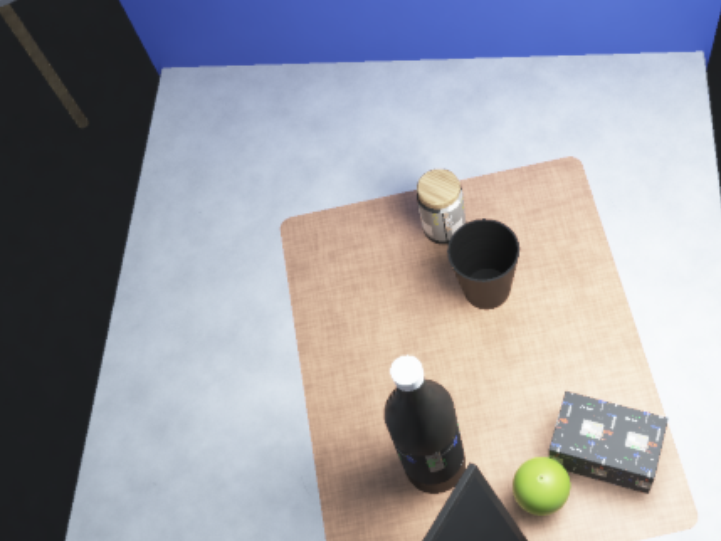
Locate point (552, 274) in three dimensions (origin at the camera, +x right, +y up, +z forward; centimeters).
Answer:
(25.8, -0.6, 127.0)

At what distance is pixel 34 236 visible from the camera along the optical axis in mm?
2424

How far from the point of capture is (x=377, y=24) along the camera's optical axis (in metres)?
1.423

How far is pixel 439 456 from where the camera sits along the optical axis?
3.397 feet

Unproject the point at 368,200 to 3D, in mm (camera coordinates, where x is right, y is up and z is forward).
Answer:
(14, 99, 1373)

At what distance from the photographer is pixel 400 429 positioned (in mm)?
987

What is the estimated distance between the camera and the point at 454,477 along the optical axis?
3.705ft

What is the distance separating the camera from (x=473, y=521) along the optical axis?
0.972m

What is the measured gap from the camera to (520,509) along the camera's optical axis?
112.7 centimetres

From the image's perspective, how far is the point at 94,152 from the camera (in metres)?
2.522
